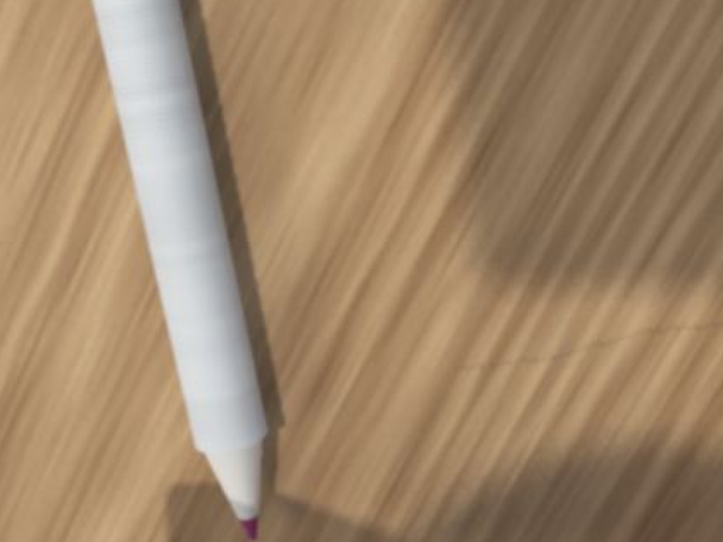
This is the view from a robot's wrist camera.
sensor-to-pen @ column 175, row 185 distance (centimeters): 11
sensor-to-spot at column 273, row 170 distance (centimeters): 12
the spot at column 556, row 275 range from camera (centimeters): 12
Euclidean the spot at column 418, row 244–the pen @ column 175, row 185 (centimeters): 3
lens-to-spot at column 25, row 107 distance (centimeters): 11
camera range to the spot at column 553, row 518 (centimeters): 13
